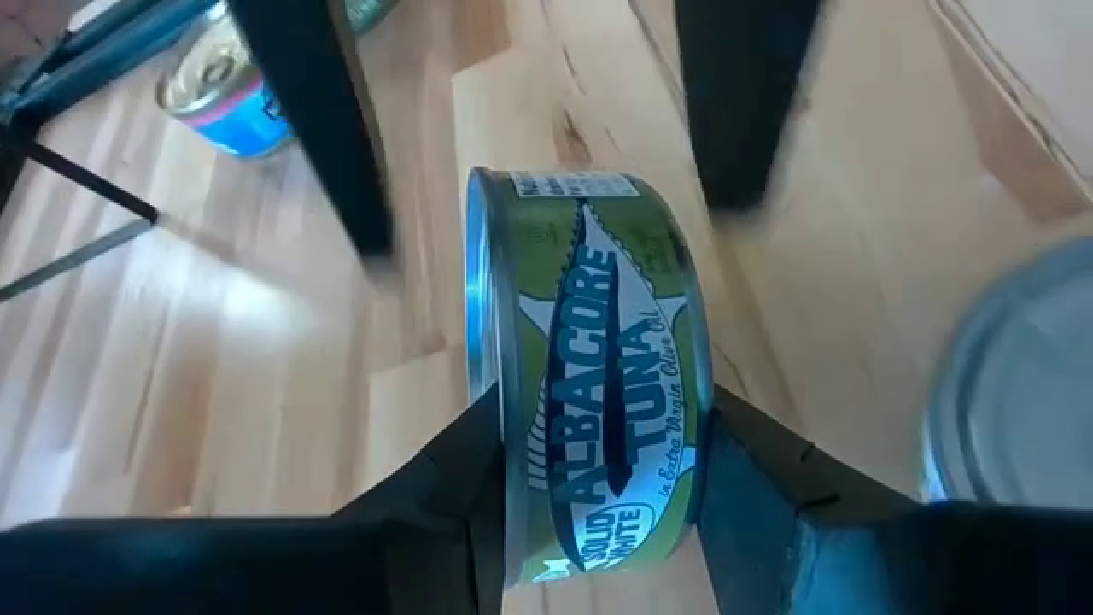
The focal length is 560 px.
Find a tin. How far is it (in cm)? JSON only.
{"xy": [586, 318], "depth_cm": 8.2}
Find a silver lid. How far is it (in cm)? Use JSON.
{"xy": [1011, 409], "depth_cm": 10.0}
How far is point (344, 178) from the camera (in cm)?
7.2
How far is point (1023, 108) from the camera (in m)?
0.151
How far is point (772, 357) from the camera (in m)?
0.152
